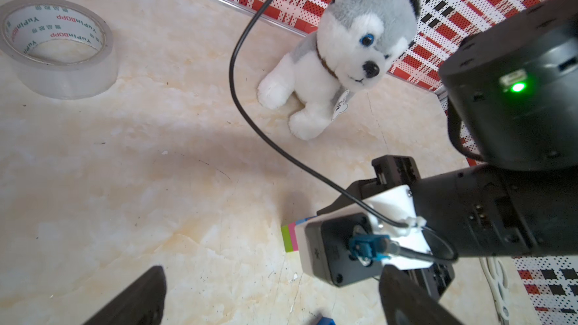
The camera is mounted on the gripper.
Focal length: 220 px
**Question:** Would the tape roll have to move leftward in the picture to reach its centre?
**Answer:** No

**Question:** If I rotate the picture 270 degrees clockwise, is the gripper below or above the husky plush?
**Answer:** Below

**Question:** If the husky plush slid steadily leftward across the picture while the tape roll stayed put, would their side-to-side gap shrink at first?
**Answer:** Yes

